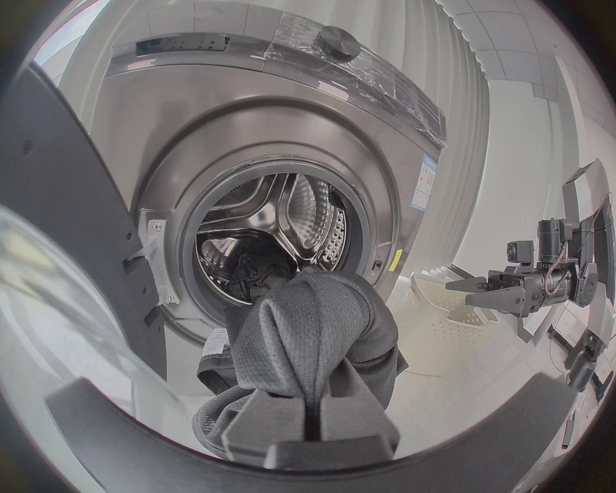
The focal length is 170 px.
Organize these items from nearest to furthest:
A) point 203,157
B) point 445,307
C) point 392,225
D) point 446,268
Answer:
point 203,157 < point 392,225 < point 445,307 < point 446,268

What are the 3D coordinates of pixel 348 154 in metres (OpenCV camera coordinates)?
(0.058, -0.127, 0.212)

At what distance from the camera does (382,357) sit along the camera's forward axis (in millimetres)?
72

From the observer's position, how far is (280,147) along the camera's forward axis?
180 millimetres

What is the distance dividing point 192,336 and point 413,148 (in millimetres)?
520

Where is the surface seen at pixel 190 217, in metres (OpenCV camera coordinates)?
(-0.139, -0.033, 0.173)

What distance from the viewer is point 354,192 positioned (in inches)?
9.44

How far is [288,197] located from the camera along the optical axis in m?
0.49

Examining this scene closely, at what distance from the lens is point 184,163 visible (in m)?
0.15

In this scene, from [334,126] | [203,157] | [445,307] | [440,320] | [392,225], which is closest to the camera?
[203,157]

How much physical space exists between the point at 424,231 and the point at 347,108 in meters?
1.30

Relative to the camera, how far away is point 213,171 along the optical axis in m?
0.16

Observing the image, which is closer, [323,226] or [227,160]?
[227,160]

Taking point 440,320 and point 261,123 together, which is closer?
point 261,123

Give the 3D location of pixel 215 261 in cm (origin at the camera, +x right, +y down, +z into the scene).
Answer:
(-29.4, 4.9, 49.1)

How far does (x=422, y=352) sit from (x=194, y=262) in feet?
2.48

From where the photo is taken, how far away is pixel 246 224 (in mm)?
479

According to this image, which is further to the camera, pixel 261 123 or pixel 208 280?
pixel 208 280

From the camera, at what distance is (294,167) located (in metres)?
0.19

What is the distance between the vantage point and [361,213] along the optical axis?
0.859 feet

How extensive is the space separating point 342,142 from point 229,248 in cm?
43.9

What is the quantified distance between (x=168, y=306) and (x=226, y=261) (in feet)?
0.99

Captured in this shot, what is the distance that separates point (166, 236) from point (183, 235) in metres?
0.02
